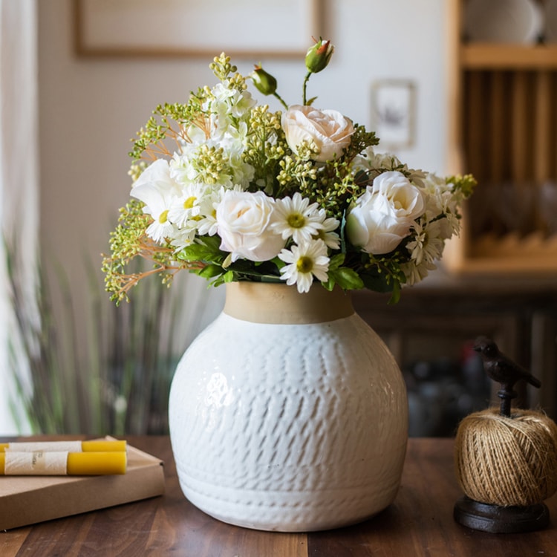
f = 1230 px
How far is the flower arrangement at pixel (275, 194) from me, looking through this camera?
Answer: 117.9 centimeters.
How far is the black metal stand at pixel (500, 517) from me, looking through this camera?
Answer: 117.7 centimeters.
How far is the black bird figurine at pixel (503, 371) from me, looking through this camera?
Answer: 117.0 centimeters.
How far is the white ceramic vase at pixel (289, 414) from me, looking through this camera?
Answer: 112.8 centimeters.
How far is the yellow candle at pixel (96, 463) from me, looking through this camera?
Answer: 122.7 centimeters.
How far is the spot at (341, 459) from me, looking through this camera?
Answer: 114.0 centimeters.
